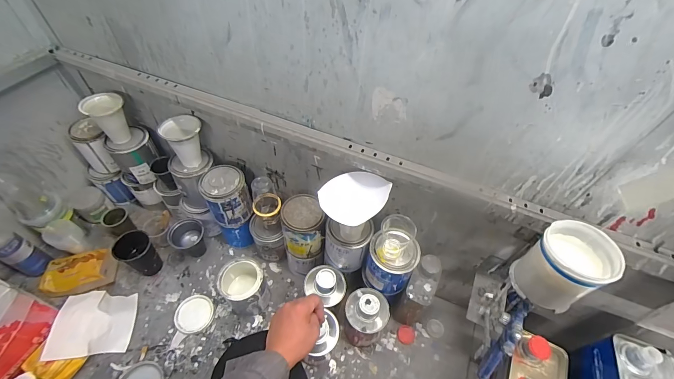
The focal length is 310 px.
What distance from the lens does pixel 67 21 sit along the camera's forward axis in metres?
0.651

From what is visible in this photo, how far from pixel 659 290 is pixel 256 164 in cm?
85.7

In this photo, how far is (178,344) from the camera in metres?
0.778

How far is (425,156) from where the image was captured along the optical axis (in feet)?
1.792

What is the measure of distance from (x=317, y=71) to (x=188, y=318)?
719mm

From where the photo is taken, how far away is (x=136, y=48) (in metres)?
0.657

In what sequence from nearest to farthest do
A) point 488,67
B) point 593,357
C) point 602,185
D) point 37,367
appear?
point 488,67 → point 602,185 → point 593,357 → point 37,367

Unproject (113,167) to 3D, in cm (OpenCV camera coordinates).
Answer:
(-66.0, -6.5, 90.3)

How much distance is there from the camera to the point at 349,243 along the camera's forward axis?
0.681 meters

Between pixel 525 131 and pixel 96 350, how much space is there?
1.031 m

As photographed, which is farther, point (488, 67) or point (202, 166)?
point (202, 166)

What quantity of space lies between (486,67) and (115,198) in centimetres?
108.9

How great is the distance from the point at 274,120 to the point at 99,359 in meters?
0.735

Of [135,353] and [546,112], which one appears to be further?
[135,353]

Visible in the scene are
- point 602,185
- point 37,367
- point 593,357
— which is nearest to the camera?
point 602,185

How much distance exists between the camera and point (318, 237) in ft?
2.411

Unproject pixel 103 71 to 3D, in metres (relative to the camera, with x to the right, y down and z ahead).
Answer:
(-0.527, -0.267, 0.689)

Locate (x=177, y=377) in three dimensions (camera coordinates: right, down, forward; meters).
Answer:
(-0.382, 0.450, 0.731)

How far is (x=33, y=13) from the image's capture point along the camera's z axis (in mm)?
690

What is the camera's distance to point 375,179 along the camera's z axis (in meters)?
0.598

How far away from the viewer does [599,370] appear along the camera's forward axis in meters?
0.589

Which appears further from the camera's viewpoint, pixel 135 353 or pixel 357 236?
pixel 135 353

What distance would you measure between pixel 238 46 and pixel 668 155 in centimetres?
65.0
